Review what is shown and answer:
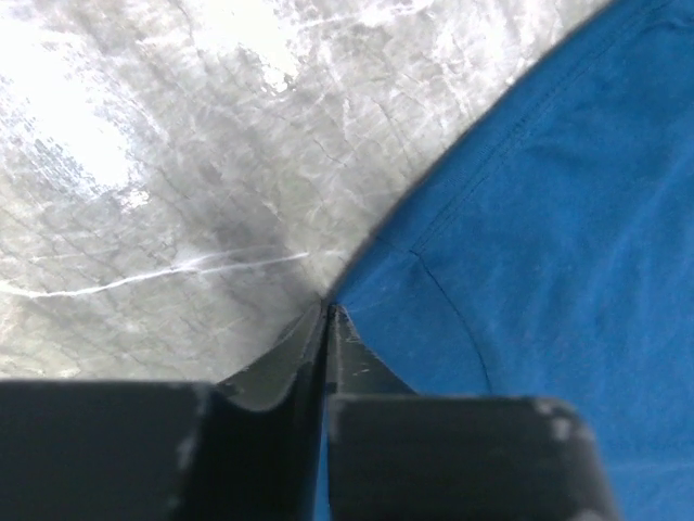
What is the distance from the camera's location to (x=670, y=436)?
26.1 centimetres

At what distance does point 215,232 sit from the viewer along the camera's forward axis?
0.445 ft

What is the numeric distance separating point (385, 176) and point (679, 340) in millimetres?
200

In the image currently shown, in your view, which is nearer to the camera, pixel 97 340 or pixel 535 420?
pixel 535 420

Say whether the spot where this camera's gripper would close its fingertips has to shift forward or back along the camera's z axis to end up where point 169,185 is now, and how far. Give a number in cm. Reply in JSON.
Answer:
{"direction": "back", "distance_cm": 2.3}

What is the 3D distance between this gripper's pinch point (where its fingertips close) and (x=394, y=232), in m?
0.037

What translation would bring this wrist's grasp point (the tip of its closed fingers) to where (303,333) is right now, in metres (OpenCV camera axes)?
(-0.005, 0.001, -0.038)

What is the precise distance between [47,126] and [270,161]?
0.197 ft

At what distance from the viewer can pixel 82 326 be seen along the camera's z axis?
0.135 meters

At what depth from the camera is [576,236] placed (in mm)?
175

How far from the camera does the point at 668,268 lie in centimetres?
20.2

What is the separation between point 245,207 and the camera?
0.444ft

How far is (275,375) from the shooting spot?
85 millimetres

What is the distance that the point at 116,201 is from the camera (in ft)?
0.406

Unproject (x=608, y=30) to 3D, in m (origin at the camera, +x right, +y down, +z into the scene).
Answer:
(0.090, -0.080, 0.144)

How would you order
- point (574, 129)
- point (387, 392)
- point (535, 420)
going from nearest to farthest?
point (535, 420), point (387, 392), point (574, 129)

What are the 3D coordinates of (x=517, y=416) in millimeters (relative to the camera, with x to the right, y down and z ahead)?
(13, 12, 32)

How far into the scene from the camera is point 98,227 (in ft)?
0.410

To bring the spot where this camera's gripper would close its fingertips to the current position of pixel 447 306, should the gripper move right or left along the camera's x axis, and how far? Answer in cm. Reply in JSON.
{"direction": "right", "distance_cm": 4.7}

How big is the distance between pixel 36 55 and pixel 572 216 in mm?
185

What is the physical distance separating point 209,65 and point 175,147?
2.5 centimetres

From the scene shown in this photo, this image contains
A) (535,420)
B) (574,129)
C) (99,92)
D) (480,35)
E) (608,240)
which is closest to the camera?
(535,420)

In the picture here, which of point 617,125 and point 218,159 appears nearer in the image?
point 218,159

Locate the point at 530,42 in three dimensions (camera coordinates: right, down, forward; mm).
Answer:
(63, -75, 142)

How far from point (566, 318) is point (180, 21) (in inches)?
7.44

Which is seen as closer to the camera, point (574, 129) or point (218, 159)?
point (218, 159)
